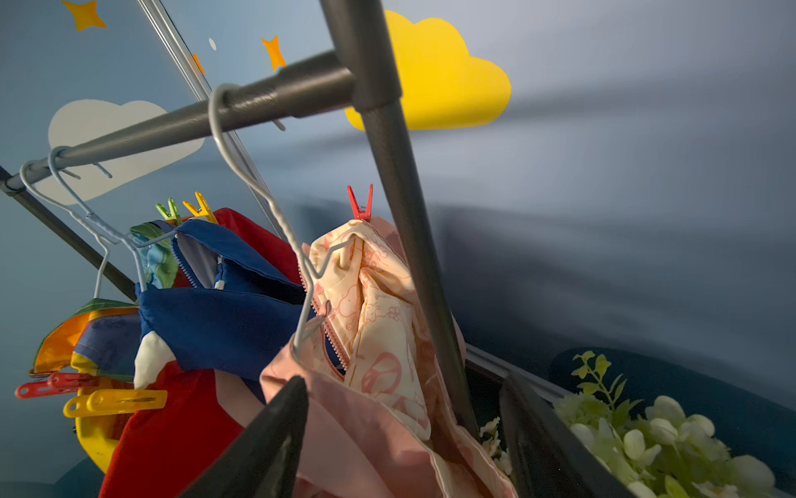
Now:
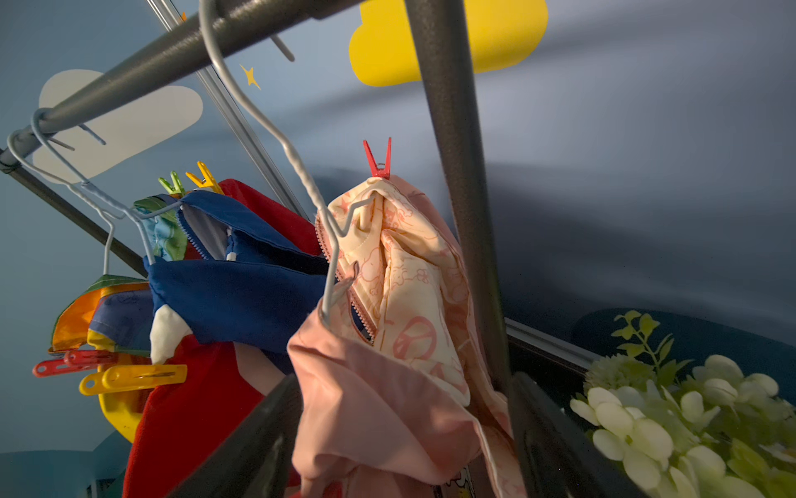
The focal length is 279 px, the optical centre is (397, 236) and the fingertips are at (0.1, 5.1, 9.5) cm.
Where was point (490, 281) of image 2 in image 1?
[444, 323]
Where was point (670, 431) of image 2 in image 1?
[613, 468]
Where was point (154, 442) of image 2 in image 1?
[130, 468]
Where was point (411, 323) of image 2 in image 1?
[380, 358]
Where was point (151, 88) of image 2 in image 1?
[161, 144]
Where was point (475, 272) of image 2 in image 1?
[430, 315]
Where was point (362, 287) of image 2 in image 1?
[339, 322]
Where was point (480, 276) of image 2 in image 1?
[435, 319]
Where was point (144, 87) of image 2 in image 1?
[156, 144]
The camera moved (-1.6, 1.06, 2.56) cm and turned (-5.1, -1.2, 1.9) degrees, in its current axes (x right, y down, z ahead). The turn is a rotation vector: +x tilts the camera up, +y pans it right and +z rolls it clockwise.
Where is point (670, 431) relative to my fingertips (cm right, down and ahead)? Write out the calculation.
In image 1: (613, 468)
Lens distortion: small
Corrected for the turn = (613, 468) rotated by (5.1, 1.2, -1.9) degrees = (615, 425)
Shift in x = 615 − 670 = -55 px
Pixels from centre = 615 − 397 = 218 px
Depth = (focal length × move right − pixels from centre × move ahead) / shift = (279 × (-1.6) − 218 × 2.56) / (-55) = (-446.4 − 558.08) / (-55) = -1004.48 / (-55) = 18.3 cm
Right of the camera ≈ 17.9 cm
Down from the camera ≈ 12.0 cm
From the fingertips = (right, down, depth) − fingertips = (17.9, 12.0, 18.3) − (0.1, 5.1, 9.5) = (17.8, 6.9, 8.8) cm
Would closing now pinch that exact spot? no
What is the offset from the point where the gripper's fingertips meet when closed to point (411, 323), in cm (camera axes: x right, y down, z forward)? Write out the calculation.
In image 1: (380, 358)
Lens distortion: small
Corrected for the turn = (380, 358) rotated by (5.1, 1.2, -1.9) degrees = (390, 330)
Shift in x = 390 − 411 = -21 px
Pixels from centre = 390 − 397 = -7 px
Depth = (focal length × move right − pixels from centre × move ahead) / shift = (279 × (-1.6) − (-7) × 2.56) / (-21) = (-446.4 − (-17.92)) / (-21) = -428.48 / (-21) = 20.4 cm
Right of the camera ≈ 1.1 cm
Down from the camera ≈ 5.9 cm
From the fingertips = (right, down, depth) − fingertips = (1.1, 5.9, 20.4) − (0.1, 5.1, 9.5) = (1.0, 0.8, 10.9) cm
Would closing now pinch that exact spot? no
